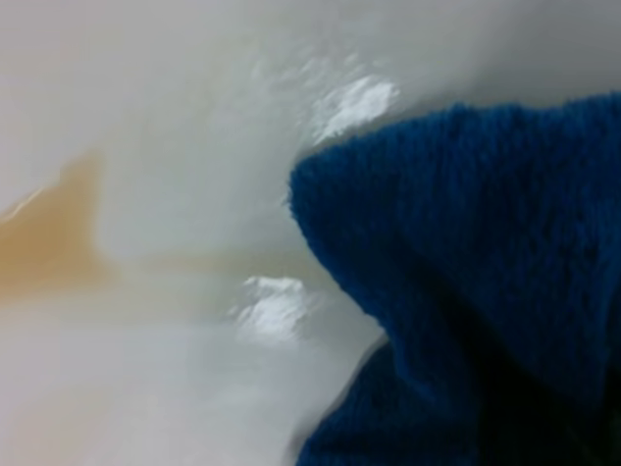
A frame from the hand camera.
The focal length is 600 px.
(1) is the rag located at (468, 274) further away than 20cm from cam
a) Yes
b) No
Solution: b) No
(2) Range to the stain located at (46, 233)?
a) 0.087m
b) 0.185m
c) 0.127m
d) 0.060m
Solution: c) 0.127m
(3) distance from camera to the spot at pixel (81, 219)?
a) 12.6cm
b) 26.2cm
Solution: a) 12.6cm
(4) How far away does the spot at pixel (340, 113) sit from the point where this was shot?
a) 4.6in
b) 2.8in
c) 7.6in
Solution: a) 4.6in
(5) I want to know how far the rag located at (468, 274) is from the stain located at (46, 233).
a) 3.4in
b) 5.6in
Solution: a) 3.4in
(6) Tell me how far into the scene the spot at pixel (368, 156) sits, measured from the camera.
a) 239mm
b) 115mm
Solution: b) 115mm
